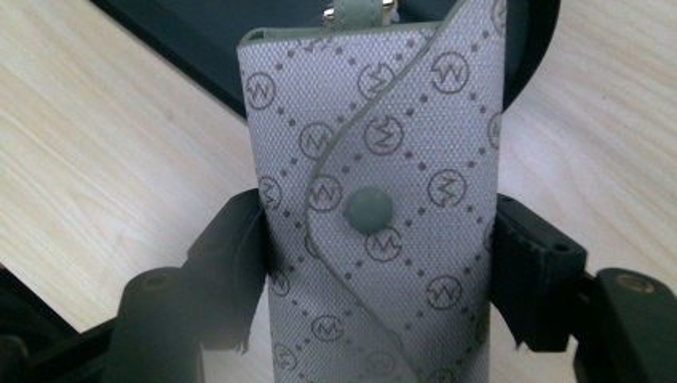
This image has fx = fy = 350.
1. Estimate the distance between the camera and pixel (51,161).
21.5 centimetres
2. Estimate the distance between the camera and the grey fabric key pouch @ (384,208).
7.6 centimetres
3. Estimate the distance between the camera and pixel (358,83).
7.1 centimetres
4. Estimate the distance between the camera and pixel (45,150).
21.5 centimetres
